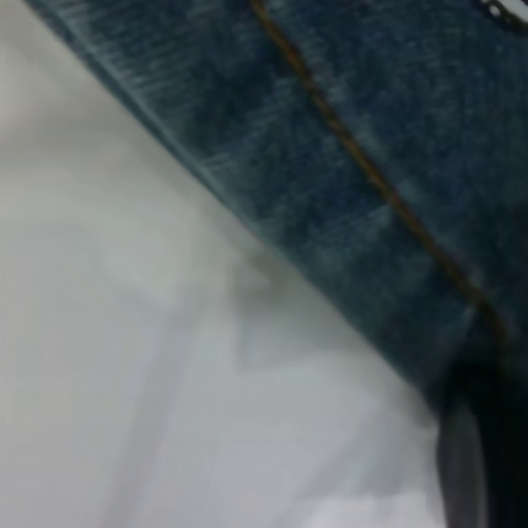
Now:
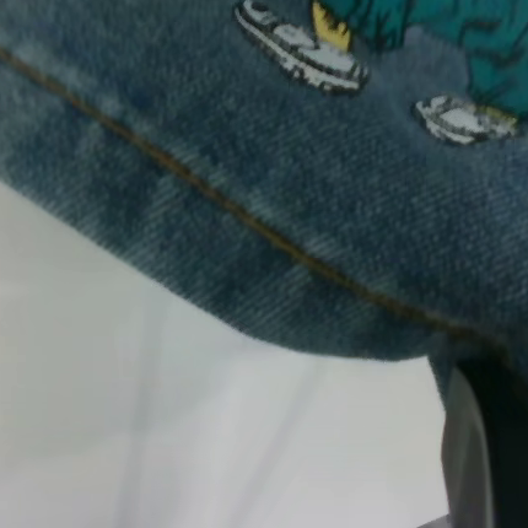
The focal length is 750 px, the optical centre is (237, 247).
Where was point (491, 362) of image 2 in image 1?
on the gripper
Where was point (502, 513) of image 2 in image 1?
on the gripper
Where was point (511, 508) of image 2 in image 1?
on the gripper
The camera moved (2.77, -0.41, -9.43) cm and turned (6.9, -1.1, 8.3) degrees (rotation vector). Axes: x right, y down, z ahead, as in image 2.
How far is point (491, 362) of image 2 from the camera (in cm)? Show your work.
Same point in image 1: it moves with the camera, so can't triangulate
Depth: about 12.1 cm
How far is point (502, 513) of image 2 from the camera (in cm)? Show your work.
Same point in image 1: it moves with the camera, so can't triangulate
Depth: about 8.3 cm
